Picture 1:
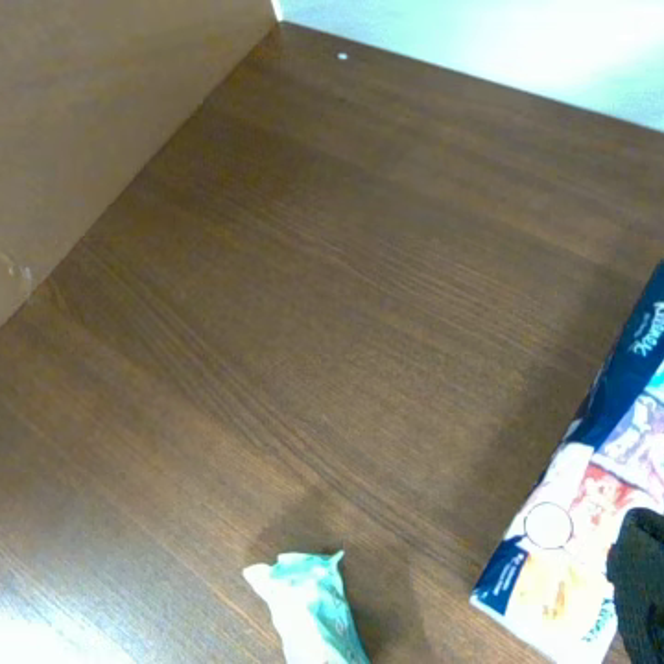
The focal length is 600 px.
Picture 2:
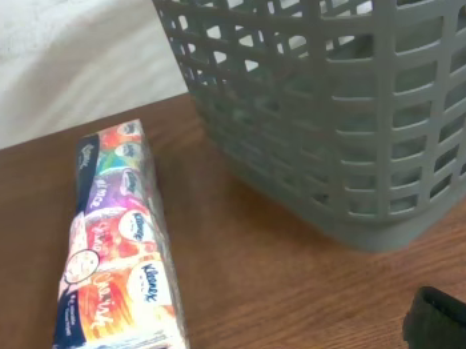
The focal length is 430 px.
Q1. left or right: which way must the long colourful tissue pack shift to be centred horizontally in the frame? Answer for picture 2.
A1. right

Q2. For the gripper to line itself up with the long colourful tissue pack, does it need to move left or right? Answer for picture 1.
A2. right

